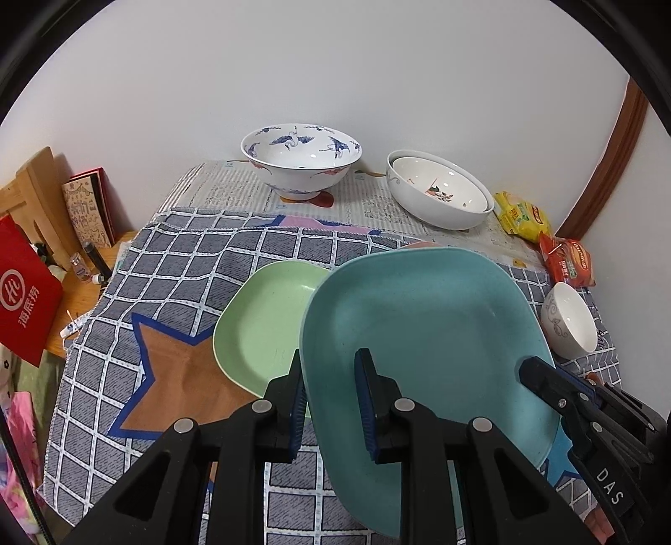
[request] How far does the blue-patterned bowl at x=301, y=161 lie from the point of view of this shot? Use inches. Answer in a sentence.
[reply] Looking through the camera, the blue-patterned bowl at x=301, y=161 is about 16.2 in away.
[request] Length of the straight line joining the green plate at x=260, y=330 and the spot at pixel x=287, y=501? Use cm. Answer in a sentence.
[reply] The distance separating the green plate at x=260, y=330 and the spot at pixel x=287, y=501 is roughly 15.8 cm.
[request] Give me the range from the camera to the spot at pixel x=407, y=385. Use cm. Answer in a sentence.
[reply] Along the camera's viewing axis, the spot at pixel x=407, y=385 is 12.6 cm out.
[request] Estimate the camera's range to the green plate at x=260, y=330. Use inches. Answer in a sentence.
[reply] The green plate at x=260, y=330 is at a depth of 9.4 in.
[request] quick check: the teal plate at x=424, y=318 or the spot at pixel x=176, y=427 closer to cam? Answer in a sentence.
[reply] Weighing the teal plate at x=424, y=318 against the spot at pixel x=176, y=427 for camera distance, the nearer is the spot at pixel x=176, y=427.
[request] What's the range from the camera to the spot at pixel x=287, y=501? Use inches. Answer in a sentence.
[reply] The distance between the lens and the spot at pixel x=287, y=501 is 6.0 in.
